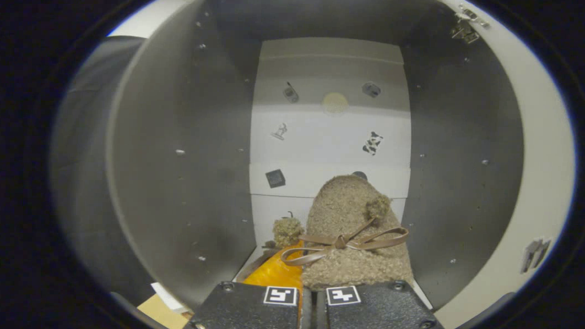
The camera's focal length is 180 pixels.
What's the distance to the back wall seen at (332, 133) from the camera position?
Depth: 356 mm.
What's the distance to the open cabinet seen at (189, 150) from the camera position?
Depth: 198 mm.
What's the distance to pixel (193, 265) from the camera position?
Depth: 177 mm.
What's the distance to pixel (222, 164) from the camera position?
Depth: 276 mm.
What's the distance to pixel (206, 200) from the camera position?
Depth: 233 mm.
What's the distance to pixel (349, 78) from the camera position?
Depth: 346 mm.
